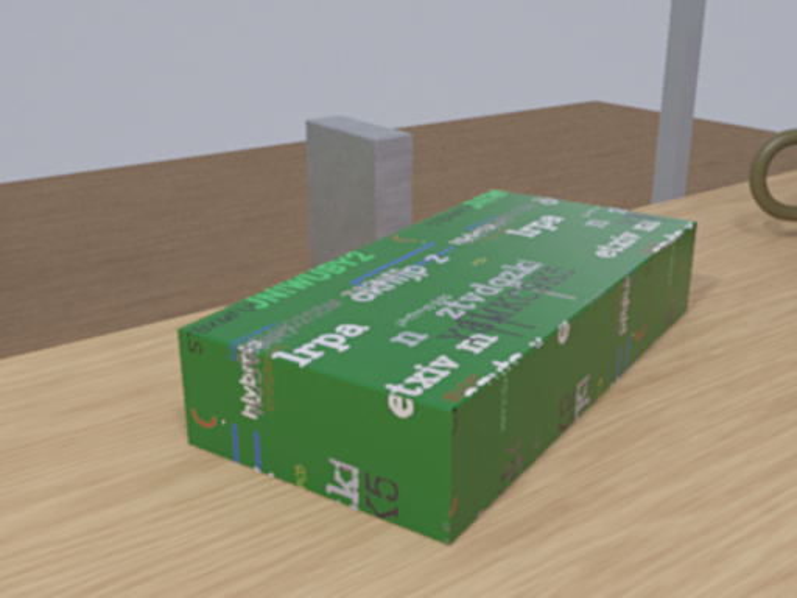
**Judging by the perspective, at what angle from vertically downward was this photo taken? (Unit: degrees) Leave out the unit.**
69

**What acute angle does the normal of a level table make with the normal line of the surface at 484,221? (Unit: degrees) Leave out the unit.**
0

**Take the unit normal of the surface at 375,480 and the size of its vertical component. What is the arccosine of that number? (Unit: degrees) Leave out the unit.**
90

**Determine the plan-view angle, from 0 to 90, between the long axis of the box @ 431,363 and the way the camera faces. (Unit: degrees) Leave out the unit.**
34

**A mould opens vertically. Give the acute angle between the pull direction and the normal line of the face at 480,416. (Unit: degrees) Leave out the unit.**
90

